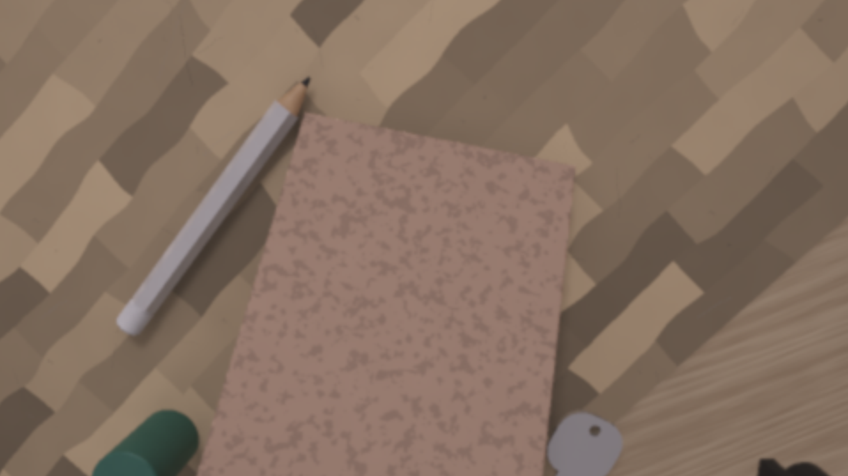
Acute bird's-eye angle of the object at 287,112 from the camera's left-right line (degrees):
51
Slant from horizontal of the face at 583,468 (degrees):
0
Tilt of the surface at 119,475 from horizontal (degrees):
0
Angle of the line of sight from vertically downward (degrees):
6
